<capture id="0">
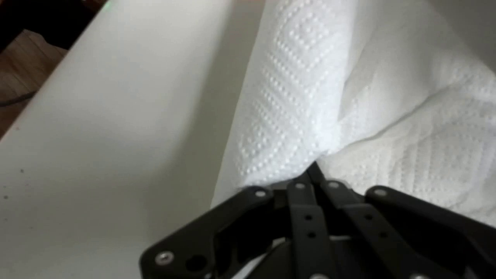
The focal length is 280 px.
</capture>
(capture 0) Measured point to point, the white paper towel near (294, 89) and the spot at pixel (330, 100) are 0.019 m apart.
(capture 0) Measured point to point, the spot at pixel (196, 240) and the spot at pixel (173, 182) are 0.103 m apart.
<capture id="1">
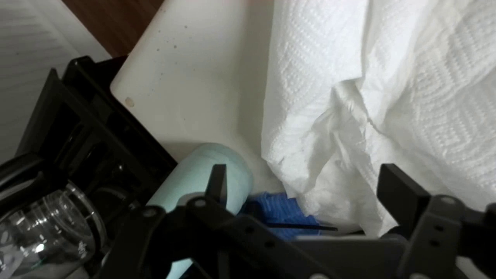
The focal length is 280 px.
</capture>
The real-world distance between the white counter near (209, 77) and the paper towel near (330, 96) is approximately 0.125 m.
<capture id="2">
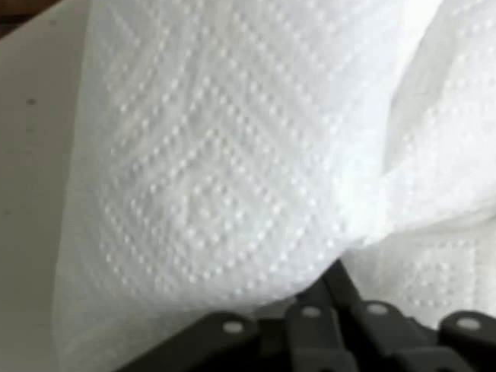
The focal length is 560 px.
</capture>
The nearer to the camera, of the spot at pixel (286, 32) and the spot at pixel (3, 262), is the spot at pixel (286, 32).
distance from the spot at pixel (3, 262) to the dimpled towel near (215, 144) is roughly 0.118 m
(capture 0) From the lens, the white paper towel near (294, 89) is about 0.128 m away.
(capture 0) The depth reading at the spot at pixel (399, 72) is 0.157 m.
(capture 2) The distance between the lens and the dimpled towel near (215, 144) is 0.129 m.
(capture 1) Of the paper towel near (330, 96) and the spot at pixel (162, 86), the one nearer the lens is the paper towel near (330, 96).
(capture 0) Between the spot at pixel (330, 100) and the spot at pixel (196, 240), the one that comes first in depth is the spot at pixel (196, 240).
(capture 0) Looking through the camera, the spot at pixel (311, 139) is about 0.132 m away.
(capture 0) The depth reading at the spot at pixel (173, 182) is 0.190 m.
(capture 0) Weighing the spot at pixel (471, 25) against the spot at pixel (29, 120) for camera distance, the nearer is the spot at pixel (471, 25).
